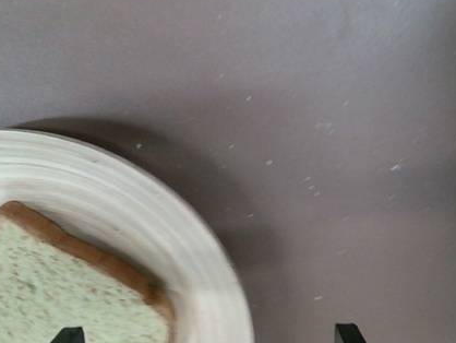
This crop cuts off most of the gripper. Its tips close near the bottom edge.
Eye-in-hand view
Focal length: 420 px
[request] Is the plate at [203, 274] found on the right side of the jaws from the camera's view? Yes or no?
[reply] no
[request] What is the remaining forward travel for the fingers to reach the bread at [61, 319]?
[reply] roughly 113 mm
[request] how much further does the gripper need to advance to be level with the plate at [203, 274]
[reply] roughly 101 mm
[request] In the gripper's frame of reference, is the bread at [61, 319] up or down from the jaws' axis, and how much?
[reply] 48 mm down
